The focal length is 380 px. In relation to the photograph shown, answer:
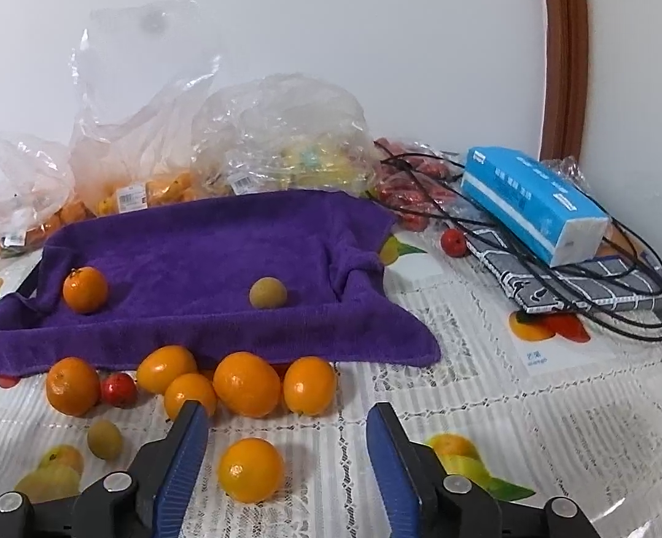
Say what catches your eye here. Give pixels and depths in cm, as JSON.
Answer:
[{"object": "fruit-print tablecloth", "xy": [495, 388], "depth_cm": 22.6}, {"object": "tissue box", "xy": [535, 203], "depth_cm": 31.9}, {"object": "lone orange", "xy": [251, 469], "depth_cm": 15.9}, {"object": "purple towel", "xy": [207, 258], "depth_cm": 36.2}]

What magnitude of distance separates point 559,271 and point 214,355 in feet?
1.038

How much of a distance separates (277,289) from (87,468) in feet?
0.613

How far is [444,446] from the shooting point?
0.640 feet

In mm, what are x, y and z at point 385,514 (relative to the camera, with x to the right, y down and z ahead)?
(31, 122, 160)

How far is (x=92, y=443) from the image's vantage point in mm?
173

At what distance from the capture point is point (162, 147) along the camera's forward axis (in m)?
0.415

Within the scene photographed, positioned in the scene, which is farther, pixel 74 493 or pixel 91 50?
pixel 91 50

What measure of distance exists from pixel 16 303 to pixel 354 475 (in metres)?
0.333

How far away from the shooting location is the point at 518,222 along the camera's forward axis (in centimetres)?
34.6

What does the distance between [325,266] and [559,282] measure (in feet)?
0.687

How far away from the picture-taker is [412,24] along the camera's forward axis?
466 mm

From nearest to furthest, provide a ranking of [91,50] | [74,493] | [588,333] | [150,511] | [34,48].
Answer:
[150,511] → [74,493] → [588,333] → [91,50] → [34,48]

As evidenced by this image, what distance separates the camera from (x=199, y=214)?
0.400 m

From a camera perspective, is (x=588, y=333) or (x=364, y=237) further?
(x=364, y=237)

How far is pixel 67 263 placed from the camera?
0.344m

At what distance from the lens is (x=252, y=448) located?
168mm

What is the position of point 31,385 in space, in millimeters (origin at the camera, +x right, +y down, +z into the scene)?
(-243, 89, 226)
